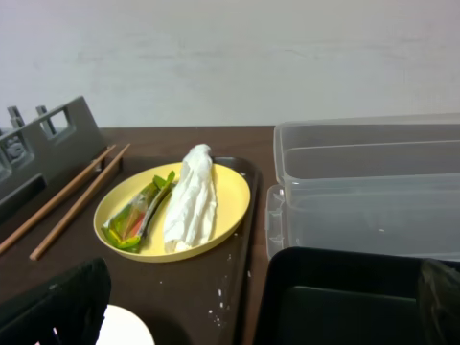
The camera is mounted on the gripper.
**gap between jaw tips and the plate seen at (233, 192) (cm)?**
~31.1 centimeters

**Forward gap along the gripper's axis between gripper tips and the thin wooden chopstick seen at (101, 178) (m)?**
~0.332 meters

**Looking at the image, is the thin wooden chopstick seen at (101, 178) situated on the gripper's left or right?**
Left

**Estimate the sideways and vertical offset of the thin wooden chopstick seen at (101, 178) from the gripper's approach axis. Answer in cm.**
23.2 centimeters left, 12.6 centimeters down

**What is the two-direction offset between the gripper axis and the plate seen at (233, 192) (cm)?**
3.5 centimeters left, 12.1 centimeters down

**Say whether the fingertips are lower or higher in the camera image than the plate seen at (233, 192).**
Lower

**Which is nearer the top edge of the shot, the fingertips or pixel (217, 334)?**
The fingertips

